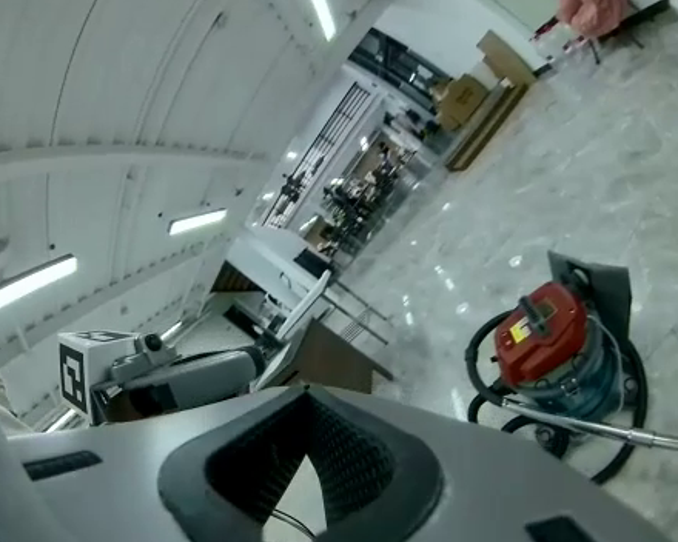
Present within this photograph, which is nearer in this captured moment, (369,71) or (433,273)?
(433,273)

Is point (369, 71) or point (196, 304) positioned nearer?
point (196, 304)

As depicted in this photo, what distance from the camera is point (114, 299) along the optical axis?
213.6 cm

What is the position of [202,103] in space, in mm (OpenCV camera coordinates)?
(-1338, -1736, 1833)

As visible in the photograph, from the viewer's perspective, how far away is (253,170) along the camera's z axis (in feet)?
12.25

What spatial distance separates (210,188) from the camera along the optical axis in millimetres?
3009

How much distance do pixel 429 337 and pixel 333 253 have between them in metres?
4.02

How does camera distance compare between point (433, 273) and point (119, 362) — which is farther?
point (433, 273)

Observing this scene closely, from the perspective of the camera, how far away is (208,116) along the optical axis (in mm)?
2035

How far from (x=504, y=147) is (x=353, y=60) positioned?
537.5cm

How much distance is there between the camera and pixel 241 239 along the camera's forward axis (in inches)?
182.91

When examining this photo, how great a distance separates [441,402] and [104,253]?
10.794ft

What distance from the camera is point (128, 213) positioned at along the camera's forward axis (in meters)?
1.86

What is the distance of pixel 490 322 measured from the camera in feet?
2.65

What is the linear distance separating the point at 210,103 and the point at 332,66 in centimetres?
249.5

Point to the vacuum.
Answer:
[552,334]

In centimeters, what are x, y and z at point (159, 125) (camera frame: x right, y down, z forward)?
(-159.7, -136.3, 155.3)

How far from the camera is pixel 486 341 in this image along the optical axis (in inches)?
44.49
